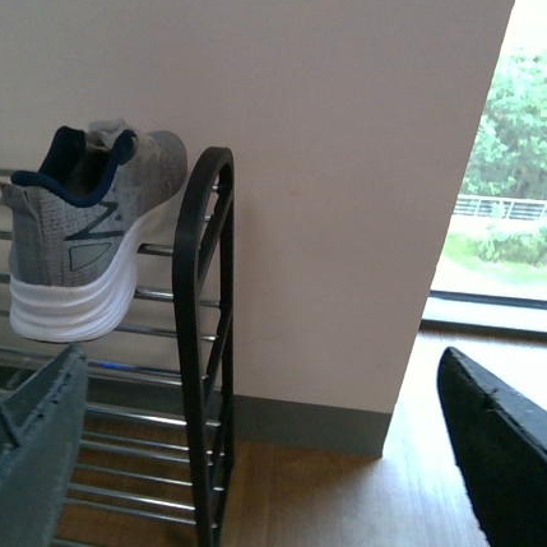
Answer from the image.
How far apart sideways are the gripper tips and the sneaker at [106, 184], and in what direction? Answer in centimeters.
8.5 centimetres to the left

The sneaker at [106, 184] — how far ahead of the fingertips along the approach axis? Answer in centimeters.
23.8 centimetres

